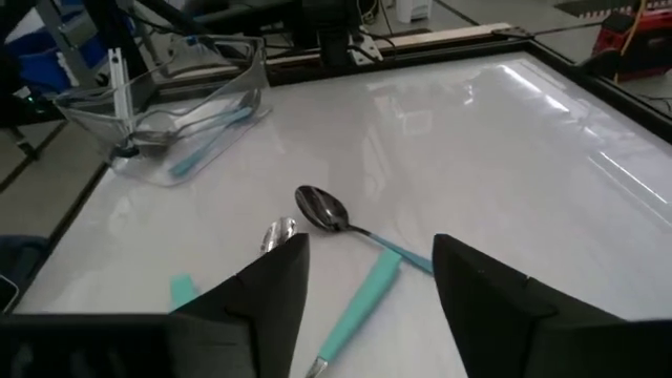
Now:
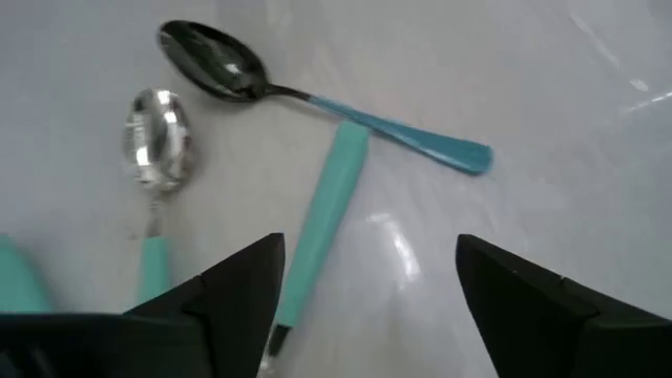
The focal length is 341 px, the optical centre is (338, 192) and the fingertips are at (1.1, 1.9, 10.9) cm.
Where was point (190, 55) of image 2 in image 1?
[308, 202]
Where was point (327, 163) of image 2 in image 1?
[371, 271]
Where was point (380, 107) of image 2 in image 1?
[412, 245]
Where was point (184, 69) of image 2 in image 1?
[303, 209]
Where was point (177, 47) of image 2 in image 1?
[302, 198]
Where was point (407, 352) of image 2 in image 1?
out of view
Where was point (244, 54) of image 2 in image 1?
[336, 205]
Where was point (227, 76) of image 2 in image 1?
[324, 215]
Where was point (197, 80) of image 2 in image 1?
[309, 216]
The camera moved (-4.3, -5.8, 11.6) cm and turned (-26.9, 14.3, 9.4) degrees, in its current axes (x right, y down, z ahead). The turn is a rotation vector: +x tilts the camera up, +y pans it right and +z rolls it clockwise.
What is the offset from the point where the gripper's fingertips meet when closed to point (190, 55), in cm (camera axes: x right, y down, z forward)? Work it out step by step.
In image 1: (308, 202)
Lens distortion: small, but the parallax is too slight for a reliable depth
Estimated depth ≈ 18.6 cm
Right of the camera ≈ -8.2 cm
Down from the camera ≈ -7.6 cm
From the fingertips = (right, down, depth) - fingertips = (-8.2, -7.6, 18.6) - (1.1, 1.9, 10.9) = (-9.3, -9.5, 7.7) cm
If I closed now, would that point be between the fingertips? no
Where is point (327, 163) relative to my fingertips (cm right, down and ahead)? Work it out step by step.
In image 1: (371, 271)
Lens distortion: small
Corrected for the turn = (371, 271) rotated by (26.9, -14.3, -9.4) degrees = (283, 108)
Shift in y = 108 - 163 = -55 px
Pixels from centre = 108 - 192 = -84 px
Depth = (focal length · move down - pixels from centre · move ahead) / shift = (341 · (-5.8) - (-84) · 11.6) / (-55) = (-1977.8 - (-974.4)) / (-55) = -1003.4 / (-55) = 18.2 cm
Right of the camera = (x - centre x) · depth / focal length = (327 - 338) · 18.2 / 341 = -0.6 cm
Down from the camera = (y - centre y) · depth / focal length = (163 - 192) · 18.2 / 341 = -1.5 cm
From the fingertips = (right, down, depth) - fingertips = (-0.6, -1.5, 18.2) - (1.1, 1.9, 10.9) = (-1.7, -3.4, 7.3) cm
If I closed now, would that point be between the fingertips? no
